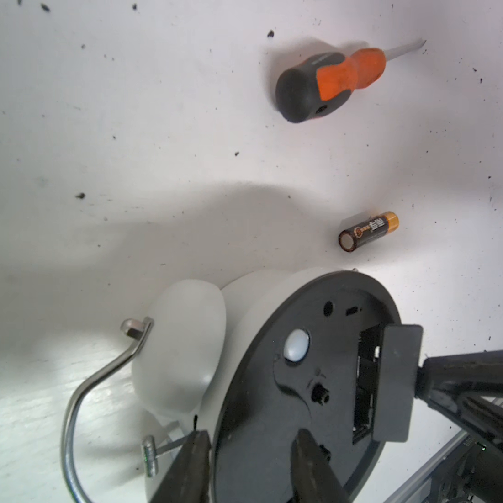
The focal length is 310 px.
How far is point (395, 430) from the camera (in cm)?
14.5
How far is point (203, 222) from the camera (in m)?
0.14
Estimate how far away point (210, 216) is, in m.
0.14
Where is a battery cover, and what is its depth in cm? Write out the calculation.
Position in the image: (394, 380)
Edges: (388, 442), (403, 325)
Apparent span = √((403 - 388)² + (442 - 325)²) = 118 px
Actual span ≈ 5.4 cm
Depth = focal length × actual span / apparent span = 310 × 5.4 / 118 = 14.2 cm
